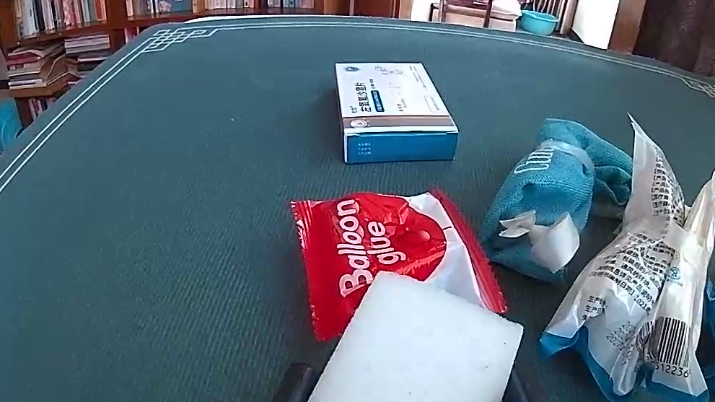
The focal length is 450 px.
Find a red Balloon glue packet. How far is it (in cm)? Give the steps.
Position in the image: (367, 254)
Endpoints: (303, 272), (477, 243)
Size in pixels = √((477 − 303)² + (272 − 243)²) = 176 px
Actual size ≈ 6.7 cm
Depth = focal length × actual size / size in pixels = 450 × 6.7 / 176 = 17.1 cm
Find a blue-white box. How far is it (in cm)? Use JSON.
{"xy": [394, 109], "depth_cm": 24.6}
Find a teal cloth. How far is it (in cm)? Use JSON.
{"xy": [540, 204], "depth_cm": 17.3}
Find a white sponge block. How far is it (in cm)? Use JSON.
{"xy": [411, 387], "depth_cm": 10.3}
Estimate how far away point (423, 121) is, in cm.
24.0
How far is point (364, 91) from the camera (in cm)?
26.1
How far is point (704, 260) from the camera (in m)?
0.147
